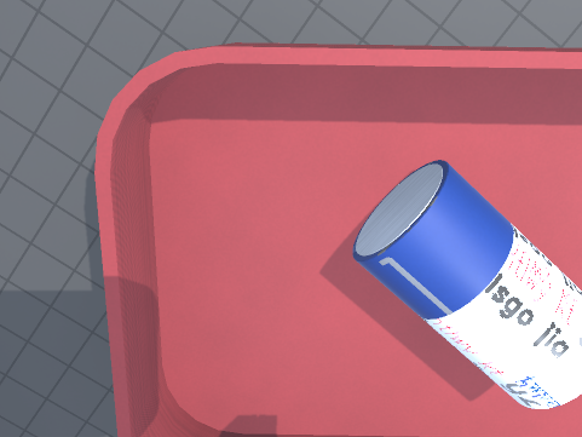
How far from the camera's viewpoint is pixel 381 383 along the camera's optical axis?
18.2 cm

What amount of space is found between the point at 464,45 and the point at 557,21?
2.4 cm

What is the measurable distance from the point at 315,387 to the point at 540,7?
0.124 metres

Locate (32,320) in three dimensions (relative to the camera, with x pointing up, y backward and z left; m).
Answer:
(-0.031, -0.182, 0.078)

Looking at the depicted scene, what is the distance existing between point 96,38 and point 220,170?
47mm

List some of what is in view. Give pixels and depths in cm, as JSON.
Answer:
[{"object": "battery", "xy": [485, 287], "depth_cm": 13.6}, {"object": "tray", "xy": [346, 363], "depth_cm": 18.0}]

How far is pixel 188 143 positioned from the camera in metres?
0.161

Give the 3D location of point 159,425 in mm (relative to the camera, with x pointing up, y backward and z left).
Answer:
(-58, -170, 37)

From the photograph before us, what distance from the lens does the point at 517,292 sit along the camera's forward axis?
0.451ft

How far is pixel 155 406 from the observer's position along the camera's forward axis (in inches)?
6.74

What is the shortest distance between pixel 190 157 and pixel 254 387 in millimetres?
73

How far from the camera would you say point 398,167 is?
0.531 ft

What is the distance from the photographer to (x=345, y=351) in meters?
0.179

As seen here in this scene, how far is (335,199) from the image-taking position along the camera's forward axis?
0.165 m

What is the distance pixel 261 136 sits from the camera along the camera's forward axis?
160 millimetres
